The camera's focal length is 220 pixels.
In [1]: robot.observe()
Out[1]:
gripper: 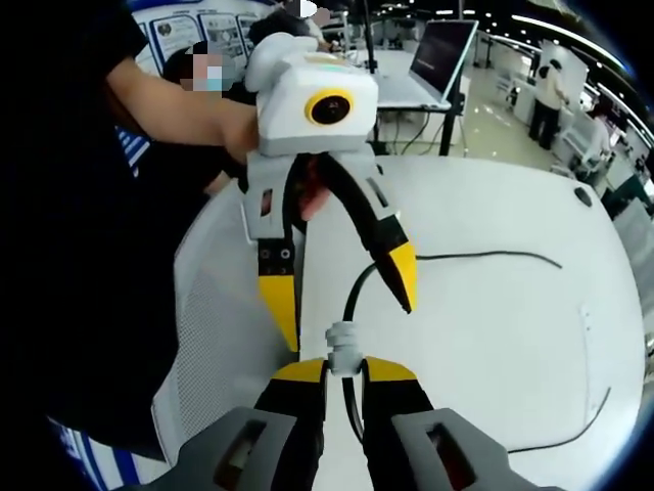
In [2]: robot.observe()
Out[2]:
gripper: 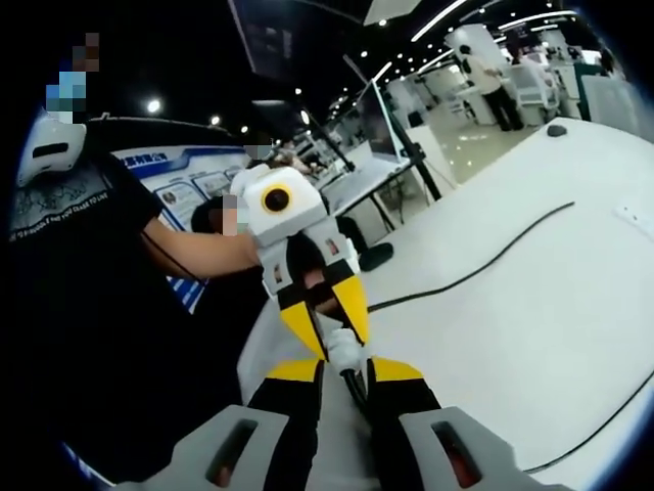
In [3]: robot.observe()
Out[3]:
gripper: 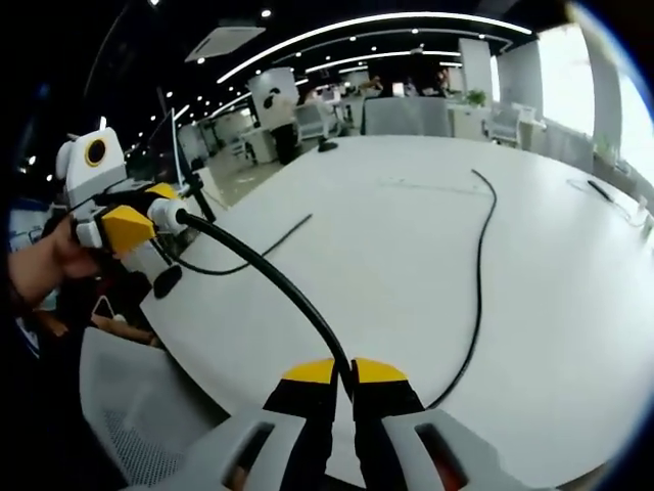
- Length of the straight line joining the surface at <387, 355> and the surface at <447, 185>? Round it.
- Looks like 45 cm.
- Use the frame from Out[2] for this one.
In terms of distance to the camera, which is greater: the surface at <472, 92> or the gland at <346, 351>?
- The surface at <472, 92> is deeper.
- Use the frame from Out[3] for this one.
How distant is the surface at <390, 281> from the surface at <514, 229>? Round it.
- About 29 cm.
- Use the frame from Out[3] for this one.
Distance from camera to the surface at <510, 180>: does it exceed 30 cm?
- Yes.
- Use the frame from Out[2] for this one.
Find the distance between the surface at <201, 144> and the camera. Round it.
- That's 240 cm.
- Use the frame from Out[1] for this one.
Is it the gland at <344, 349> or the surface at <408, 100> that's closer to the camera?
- Going with the gland at <344, 349>.
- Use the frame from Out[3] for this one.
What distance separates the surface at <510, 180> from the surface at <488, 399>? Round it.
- Estimated: 60 cm.
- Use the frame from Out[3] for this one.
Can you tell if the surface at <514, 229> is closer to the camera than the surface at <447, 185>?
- Yes.
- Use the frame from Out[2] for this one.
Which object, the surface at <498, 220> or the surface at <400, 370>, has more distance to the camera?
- The surface at <498, 220> lies farther out.
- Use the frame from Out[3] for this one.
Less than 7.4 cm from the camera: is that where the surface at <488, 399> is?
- No.
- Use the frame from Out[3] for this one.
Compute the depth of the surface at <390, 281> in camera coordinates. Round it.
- 30 cm, roughly.
